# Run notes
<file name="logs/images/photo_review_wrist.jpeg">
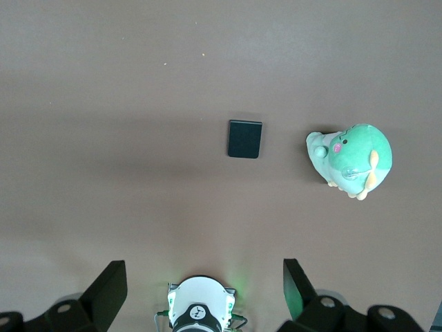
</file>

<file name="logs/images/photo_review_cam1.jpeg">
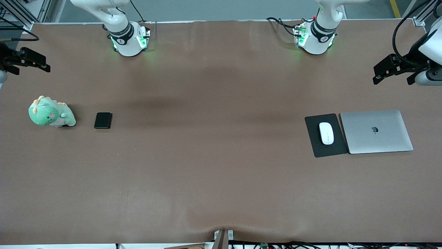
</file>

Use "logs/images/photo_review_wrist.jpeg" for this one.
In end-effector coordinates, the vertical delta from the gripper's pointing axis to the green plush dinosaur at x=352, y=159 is 1.5 inches up.
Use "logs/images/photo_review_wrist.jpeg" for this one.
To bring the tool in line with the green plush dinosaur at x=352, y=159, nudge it right.
